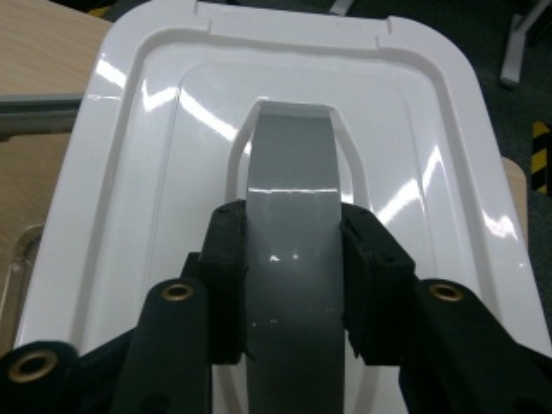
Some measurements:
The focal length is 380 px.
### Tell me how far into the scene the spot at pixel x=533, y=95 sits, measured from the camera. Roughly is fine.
The distance between the lens and the spot at pixel x=533, y=95 is 155 centimetres.

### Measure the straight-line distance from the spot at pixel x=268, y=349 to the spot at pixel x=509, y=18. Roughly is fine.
As the crow flies, the spot at pixel x=268, y=349 to the spot at pixel x=509, y=18 is 226 centimetres.

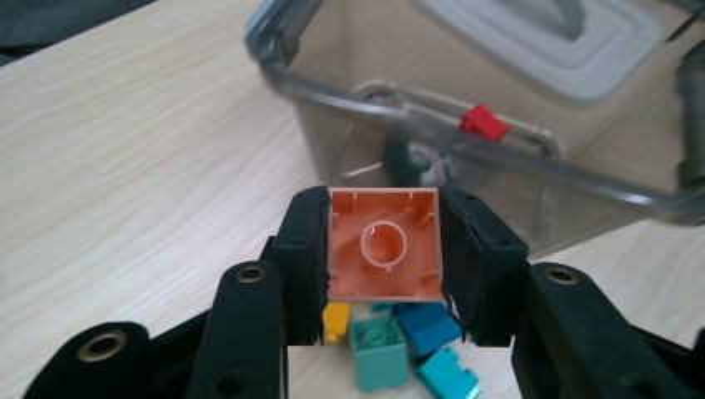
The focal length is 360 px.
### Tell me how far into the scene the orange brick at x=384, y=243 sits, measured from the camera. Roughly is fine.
The distance between the lens and the orange brick at x=384, y=243 is 11 centimetres.

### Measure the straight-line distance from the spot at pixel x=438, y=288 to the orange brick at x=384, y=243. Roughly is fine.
As the crow flies, the spot at pixel x=438, y=288 to the orange brick at x=384, y=243 is 2 centimetres.

